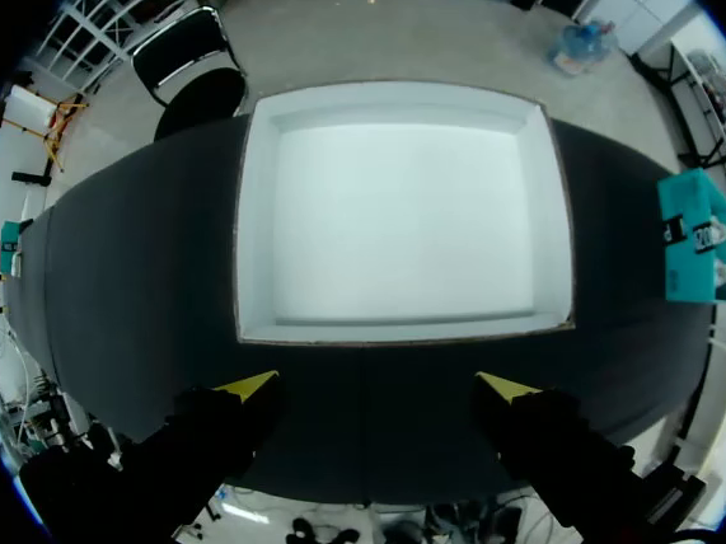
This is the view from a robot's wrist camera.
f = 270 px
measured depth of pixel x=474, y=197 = 0.342 m
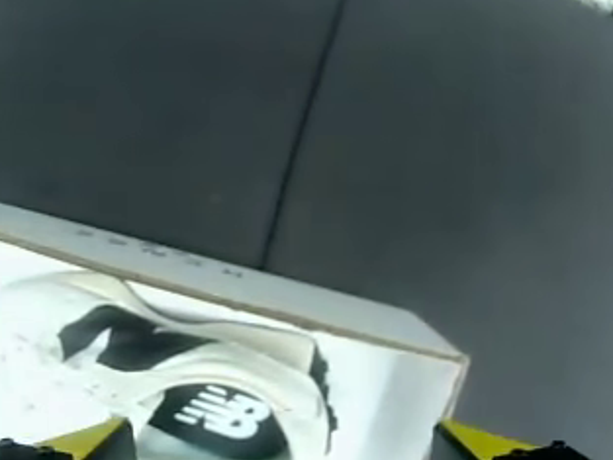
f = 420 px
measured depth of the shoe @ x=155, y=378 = 0.204 m
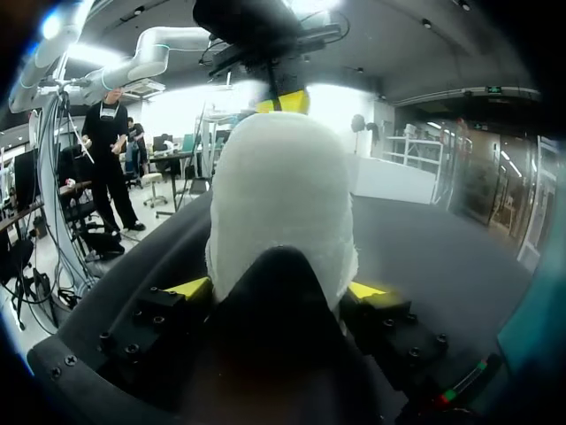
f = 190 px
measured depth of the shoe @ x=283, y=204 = 0.071 m
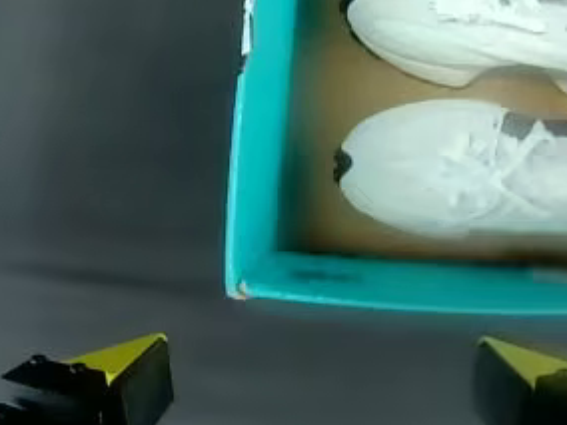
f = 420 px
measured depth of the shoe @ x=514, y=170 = 0.239 m
